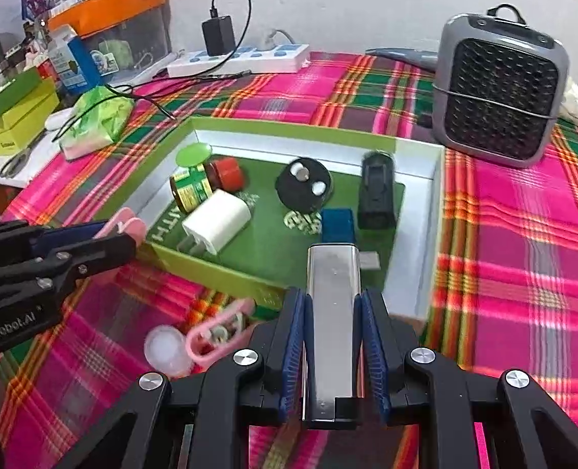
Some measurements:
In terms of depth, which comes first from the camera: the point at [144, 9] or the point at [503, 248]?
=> The point at [503, 248]
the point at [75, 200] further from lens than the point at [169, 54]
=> No
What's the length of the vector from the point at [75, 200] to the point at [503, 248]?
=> 41.3 centimetres
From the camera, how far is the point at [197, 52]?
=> 50.3 centimetres
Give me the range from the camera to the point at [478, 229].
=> 19.8 centimetres
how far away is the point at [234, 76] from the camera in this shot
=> 43.8 centimetres
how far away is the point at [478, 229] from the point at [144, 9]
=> 72.2 centimetres
